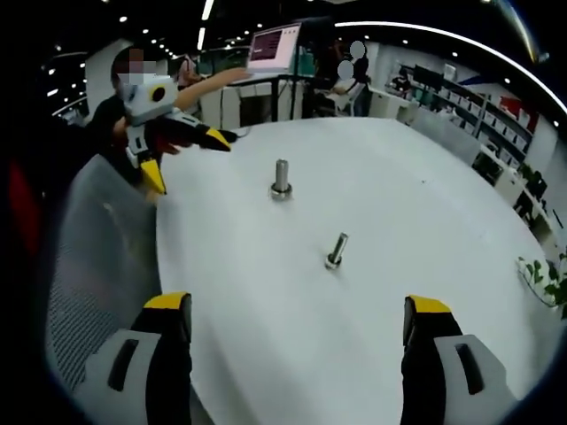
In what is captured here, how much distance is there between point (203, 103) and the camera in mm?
1596

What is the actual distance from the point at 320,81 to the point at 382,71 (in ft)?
9.01

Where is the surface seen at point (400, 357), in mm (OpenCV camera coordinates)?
(124, 159, 140)

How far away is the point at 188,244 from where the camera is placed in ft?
0.78

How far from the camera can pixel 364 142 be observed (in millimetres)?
531

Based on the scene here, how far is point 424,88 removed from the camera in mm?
2383

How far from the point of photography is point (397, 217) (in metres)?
0.30

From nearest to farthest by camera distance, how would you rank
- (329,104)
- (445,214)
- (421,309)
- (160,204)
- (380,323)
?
(421,309), (380,323), (160,204), (445,214), (329,104)

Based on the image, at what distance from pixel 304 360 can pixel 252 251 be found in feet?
0.49

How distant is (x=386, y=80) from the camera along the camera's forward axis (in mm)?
2908

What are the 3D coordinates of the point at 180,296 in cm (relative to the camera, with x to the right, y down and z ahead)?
(-5.2, 3.8, 7.3)

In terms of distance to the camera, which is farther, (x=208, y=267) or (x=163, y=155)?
(x=163, y=155)

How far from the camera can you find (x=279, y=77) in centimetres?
57.8

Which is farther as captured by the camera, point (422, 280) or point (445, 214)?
point (445, 214)

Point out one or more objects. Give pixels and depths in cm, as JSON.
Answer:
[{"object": "large bolt", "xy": [280, 176], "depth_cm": 28.6}, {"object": "small bolt", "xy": [335, 250], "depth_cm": 20.9}]

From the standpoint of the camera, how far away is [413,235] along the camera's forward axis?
26.9cm

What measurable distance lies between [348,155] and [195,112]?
2337 millimetres

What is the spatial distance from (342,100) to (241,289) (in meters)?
2.52
